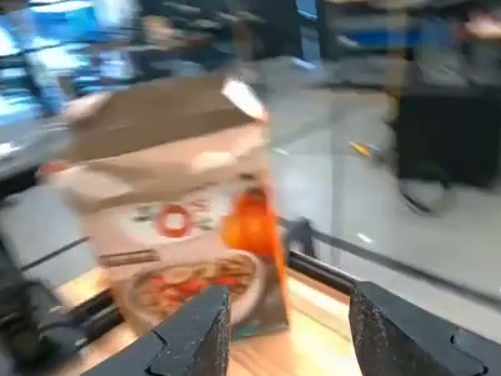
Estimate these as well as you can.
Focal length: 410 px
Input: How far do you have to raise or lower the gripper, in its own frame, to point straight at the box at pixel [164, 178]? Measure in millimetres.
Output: Down 35 mm
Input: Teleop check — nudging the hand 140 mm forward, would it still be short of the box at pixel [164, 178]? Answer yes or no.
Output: Yes
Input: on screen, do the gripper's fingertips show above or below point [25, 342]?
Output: Above
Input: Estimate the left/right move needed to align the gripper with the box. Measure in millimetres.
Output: Left 97 mm
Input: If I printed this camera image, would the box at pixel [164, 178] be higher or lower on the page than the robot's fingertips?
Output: Higher
